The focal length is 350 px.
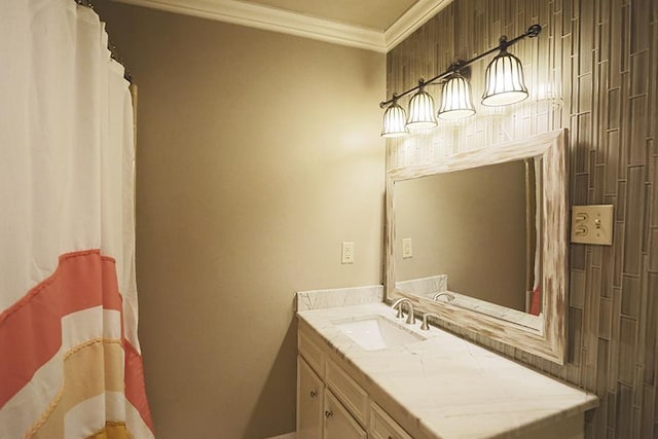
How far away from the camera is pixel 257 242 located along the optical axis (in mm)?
1918

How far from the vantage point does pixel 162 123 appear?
1.75 meters

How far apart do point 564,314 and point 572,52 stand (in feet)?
2.81

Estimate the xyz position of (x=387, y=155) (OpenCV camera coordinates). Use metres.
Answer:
(0.37, -0.40, 2.19)

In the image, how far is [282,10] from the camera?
1894 millimetres

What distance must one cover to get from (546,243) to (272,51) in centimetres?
165

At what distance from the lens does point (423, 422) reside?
94cm

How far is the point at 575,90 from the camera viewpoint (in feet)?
3.71

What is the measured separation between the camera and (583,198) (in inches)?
43.8

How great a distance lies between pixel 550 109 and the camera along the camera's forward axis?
3.98 feet

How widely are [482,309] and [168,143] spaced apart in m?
1.67

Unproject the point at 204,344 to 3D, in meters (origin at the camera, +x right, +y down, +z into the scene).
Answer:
(-0.66, 0.66, 1.83)

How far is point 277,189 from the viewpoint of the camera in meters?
1.95

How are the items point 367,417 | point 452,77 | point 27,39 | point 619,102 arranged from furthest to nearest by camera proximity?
point 452,77 > point 367,417 > point 619,102 > point 27,39

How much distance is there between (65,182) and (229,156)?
101cm

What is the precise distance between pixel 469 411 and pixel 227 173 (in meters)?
1.51

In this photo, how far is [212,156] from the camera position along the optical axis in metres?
1.83

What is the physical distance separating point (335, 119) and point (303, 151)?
0.28m

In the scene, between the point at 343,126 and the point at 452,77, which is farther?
the point at 343,126

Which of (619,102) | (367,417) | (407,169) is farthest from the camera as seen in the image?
(407,169)

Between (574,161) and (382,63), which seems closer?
(574,161)

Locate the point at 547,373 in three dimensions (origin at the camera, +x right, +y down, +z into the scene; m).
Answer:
(0.76, 0.53, 1.20)

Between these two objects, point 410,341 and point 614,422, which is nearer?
point 614,422
